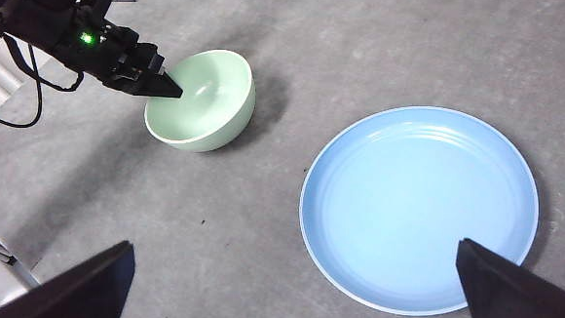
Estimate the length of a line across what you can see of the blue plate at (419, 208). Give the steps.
Real size ~ 20.1 cm
Edges: (326, 277), (507, 139)
Size in the image = sqrt((507 - 326)**2 + (277 - 139)**2) = 228 px
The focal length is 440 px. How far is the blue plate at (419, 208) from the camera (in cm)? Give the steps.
Distance from the camera = focal length * real size / size in the image = 440 * 20.1 / 228 = 38.8 cm
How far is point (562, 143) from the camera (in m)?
0.40
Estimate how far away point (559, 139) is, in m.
0.40
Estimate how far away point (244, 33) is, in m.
0.64
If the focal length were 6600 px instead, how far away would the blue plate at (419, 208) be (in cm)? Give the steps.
Distance from the camera = focal length * real size / size in the image = 6600 * 20.1 / 228 = 581.8 cm
